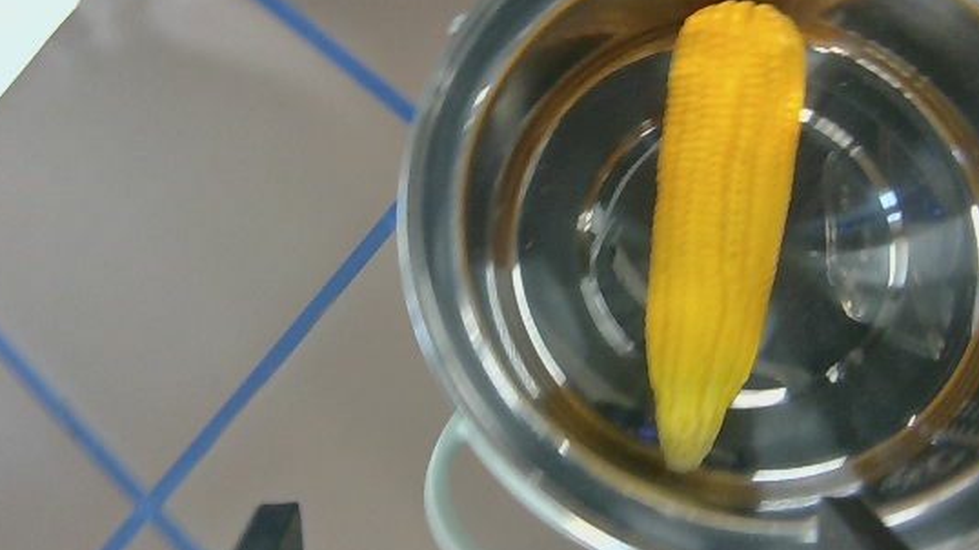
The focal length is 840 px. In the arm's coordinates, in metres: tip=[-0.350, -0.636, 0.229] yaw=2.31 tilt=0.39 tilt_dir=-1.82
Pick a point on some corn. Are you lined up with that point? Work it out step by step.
Corn: at (739, 57)
Spot straight below the gripper: (609, 465)
Offset right in the picture ≈ 0.053 m
Offset up in the picture ≈ 0.145 m
Picture right, in the arm's axes = (cos(yaw), sin(yaw)) = (cos(2.31), sin(2.31)) = (-0.674, 0.739)
Picture up, in the arm's axes = (-sin(yaw), cos(yaw)) = (-0.739, -0.674)
Move = offset right * picture right + offset up * picture up = 0.053 * (-0.674, 0.739) + 0.145 * (-0.739, -0.674) = (-0.143, -0.059) m
Goal = tip + move = (-0.350, -0.636) + (-0.143, -0.059) = (-0.493, -0.695) m
Length of the move = sqrt((-0.143)^2 + (-0.059)^2) = 0.155 m
Lined up (within 0.02 m)? 0.155 >= 0.02, so no
